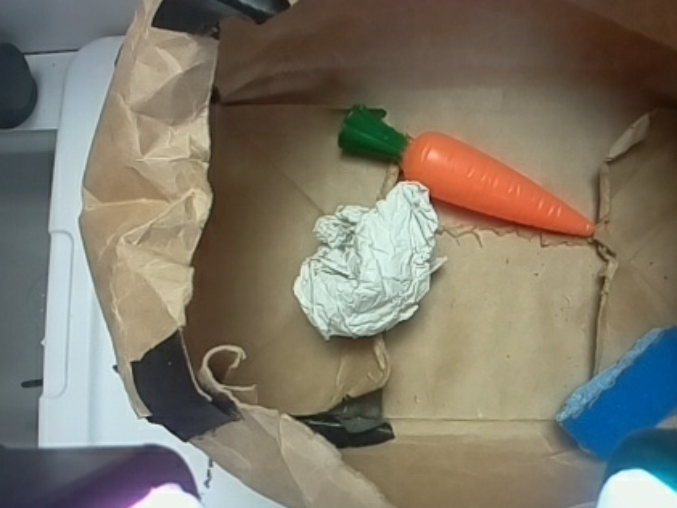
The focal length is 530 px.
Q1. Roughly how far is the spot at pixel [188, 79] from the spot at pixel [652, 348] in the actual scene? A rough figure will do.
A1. 0.21 m

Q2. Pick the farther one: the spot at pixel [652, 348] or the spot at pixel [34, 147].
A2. the spot at pixel [34, 147]

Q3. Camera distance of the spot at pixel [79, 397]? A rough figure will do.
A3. 0.25 m

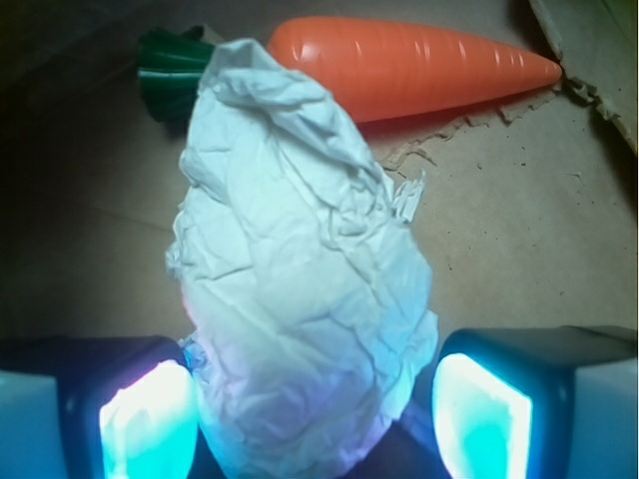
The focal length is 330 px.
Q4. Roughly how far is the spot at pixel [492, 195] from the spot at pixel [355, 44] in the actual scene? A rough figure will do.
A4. 0.06 m

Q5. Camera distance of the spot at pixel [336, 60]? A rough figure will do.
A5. 0.08 m

